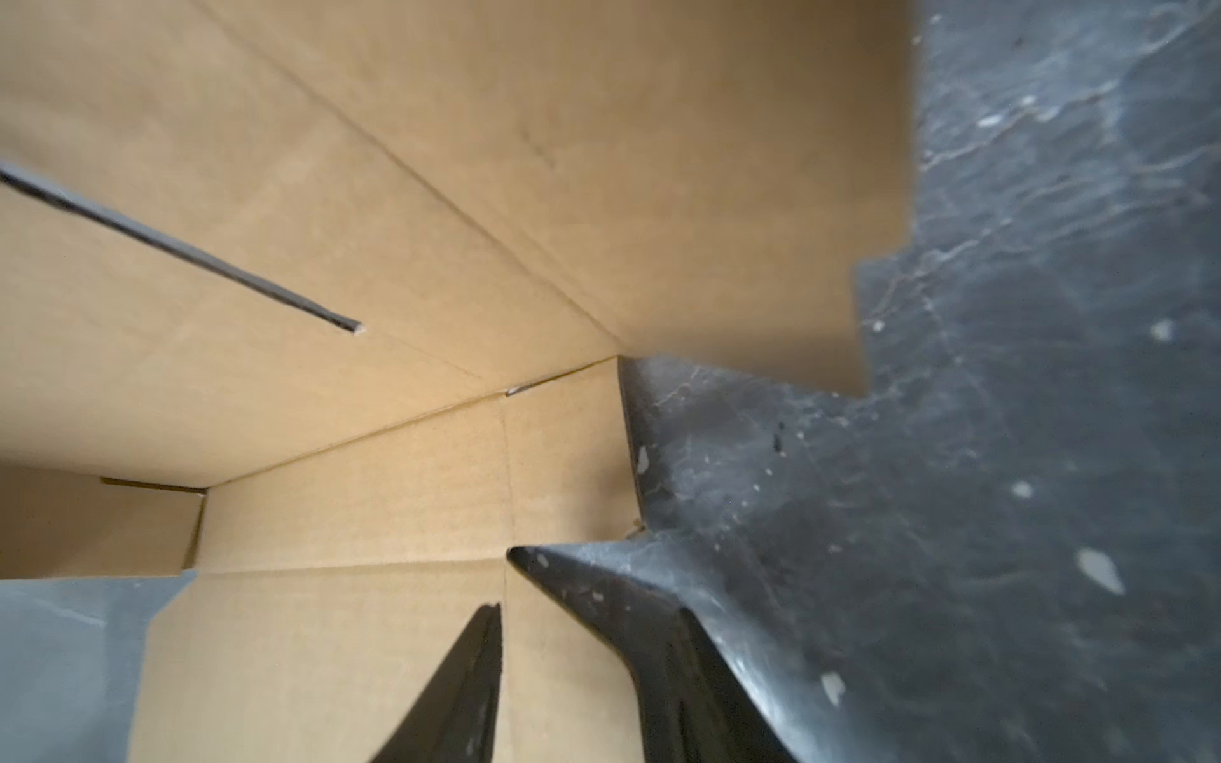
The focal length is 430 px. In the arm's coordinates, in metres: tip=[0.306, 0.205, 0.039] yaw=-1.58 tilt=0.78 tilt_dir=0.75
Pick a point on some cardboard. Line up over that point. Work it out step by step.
Cardboard: at (331, 198)
Going straight down, the gripper lands at: (637, 584)
Error right in the picture ~ -0.009 m
Error up in the picture ~ 0.074 m
Picture right, in the arm's axes = (cos(yaw), sin(yaw)) = (cos(-1.58), sin(-1.58)) = (-0.009, -1.000)
Picture up, in the arm's axes = (-sin(yaw), cos(yaw)) = (1.000, -0.009)
Move = error right * picture right + error up * picture up = -0.009 * (-0.009, -1.000) + 0.074 * (1.000, -0.009) = (0.074, 0.008) m
Target = tip + move = (0.306, 0.205) + (0.074, 0.008) = (0.380, 0.213) m
Length of the move = sqrt(0.074**2 + 0.008**2) = 0.074 m
Already lined up (within 0.02 m)? 0.074 >= 0.02, so no
